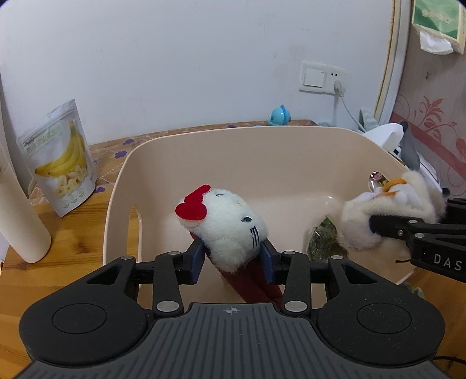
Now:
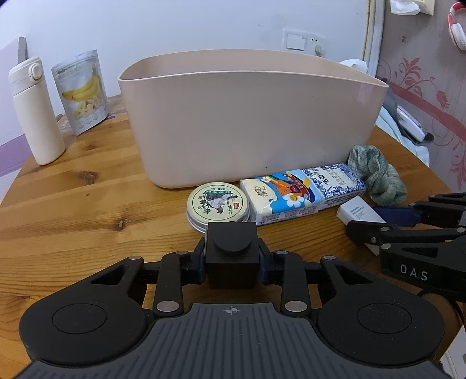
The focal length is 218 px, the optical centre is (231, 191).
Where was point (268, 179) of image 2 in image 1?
hidden
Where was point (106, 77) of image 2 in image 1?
[92, 119]
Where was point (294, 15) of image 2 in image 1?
[315, 45]
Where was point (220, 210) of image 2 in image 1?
out of view
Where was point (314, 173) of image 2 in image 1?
hidden
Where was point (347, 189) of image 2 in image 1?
hidden
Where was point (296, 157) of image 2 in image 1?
hidden
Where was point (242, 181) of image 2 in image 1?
hidden
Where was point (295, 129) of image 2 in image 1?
hidden
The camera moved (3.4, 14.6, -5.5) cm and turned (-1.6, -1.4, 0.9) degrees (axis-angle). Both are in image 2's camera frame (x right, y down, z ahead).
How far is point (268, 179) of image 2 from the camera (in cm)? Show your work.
Same point in image 1: hidden, so can't triangulate
Depth ≈ 20.3 cm
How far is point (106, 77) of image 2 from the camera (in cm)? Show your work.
Same point in image 1: (92, 119)
Lens distortion: too large to triangulate
Depth ≈ 47.5 cm
